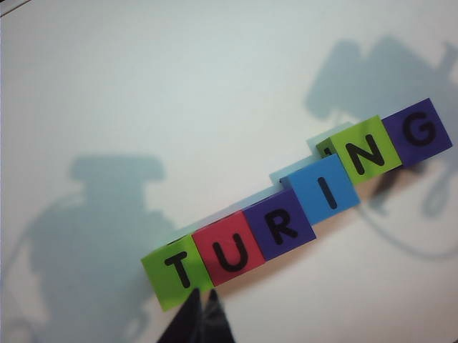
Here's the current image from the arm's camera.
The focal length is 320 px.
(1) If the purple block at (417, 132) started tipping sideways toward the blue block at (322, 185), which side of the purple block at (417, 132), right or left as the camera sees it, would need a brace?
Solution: left
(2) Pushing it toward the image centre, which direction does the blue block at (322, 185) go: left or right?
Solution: left
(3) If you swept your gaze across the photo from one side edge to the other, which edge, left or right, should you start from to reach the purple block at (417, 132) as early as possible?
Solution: right
